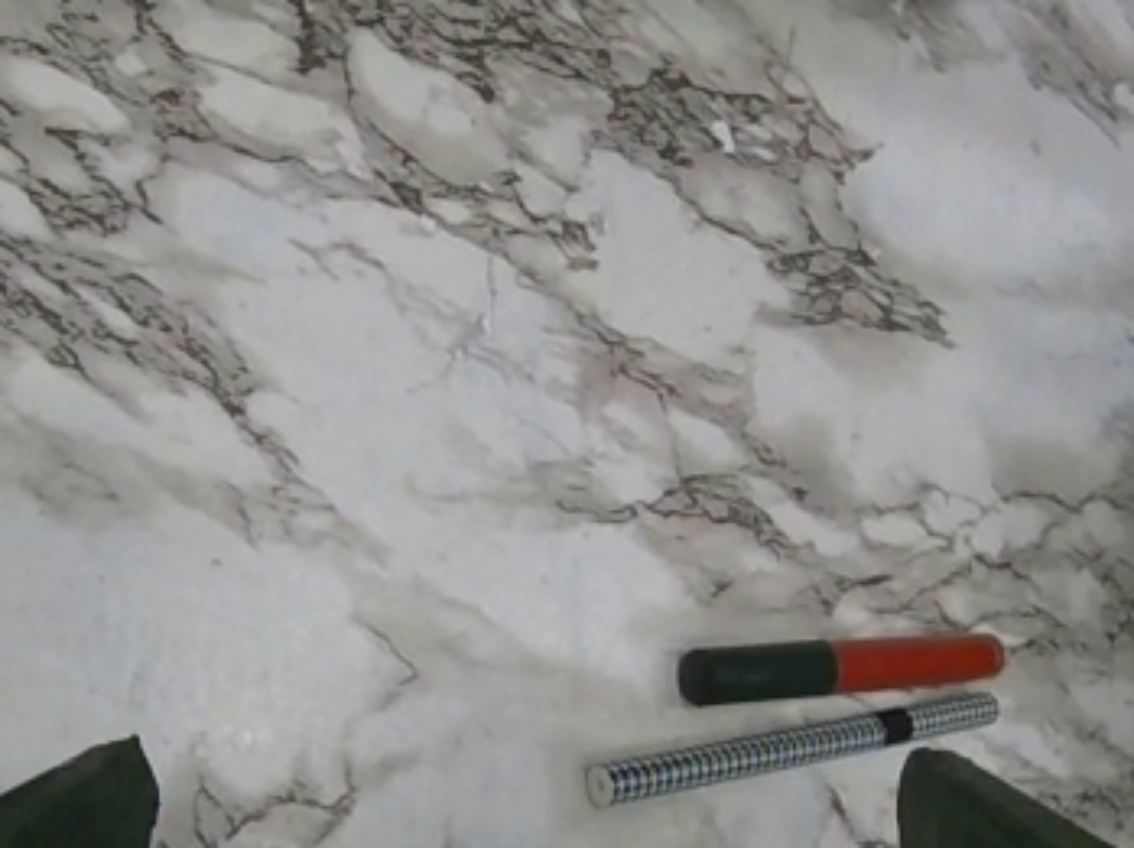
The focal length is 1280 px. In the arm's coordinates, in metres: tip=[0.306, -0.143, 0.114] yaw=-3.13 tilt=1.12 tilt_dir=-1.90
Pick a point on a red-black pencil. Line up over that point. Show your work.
Red-black pencil: at (843, 670)
Going straight down, the gripper lands at: (221, 783)
Offset right in the image: about 0.146 m
Offset up in the image: about 0.028 m
Image right, in the arm's axes = (cos(yaw), sin(yaw)) = (cos(-3.13), sin(-3.13)) = (-1.000, -0.012)
Image up, in the arm's axes = (-sin(yaw), cos(yaw)) = (0.012, -1.000)
Move = offset right * image right + offset up * image up = 0.146 * (-1.000, -0.012) + 0.028 * (0.012, -1.000) = (-0.146, -0.030) m
Target = tip + move = (0.306, -0.143) + (-0.146, -0.030) = (0.160, -0.173) m
Distance to move = sqrt((-0.146)^2 + (-0.030)^2) = 0.149 m
Already lined up (within 0.02 m)? 0.149 >= 0.02, so no
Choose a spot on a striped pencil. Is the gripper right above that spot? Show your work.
Striped pencil: at (791, 748)
Going straight down, the gripper lands at: (221, 783)
Offset right in the image: about 0.134 m
Offset up in the image: about 0.009 m
Image right, in the arm's axes = (cos(yaw), sin(yaw)) = (cos(-3.13), sin(-3.13)) = (-1.000, -0.012)
Image up, in the arm's axes = (-sin(yaw), cos(yaw)) = (0.012, -1.000)
Move = offset right * image right + offset up * image up = 0.134 * (-1.000, -0.012) + 0.009 * (0.012, -1.000) = (-0.134, -0.011) m
Target = tip + move = (0.306, -0.143) + (-0.134, -0.011) = (0.172, -0.154) m
Distance to move = sqrt((-0.134)^2 + (-0.011)^2) = 0.134 m
Lined up (within 0.02 m)? 0.134 >= 0.02, so no
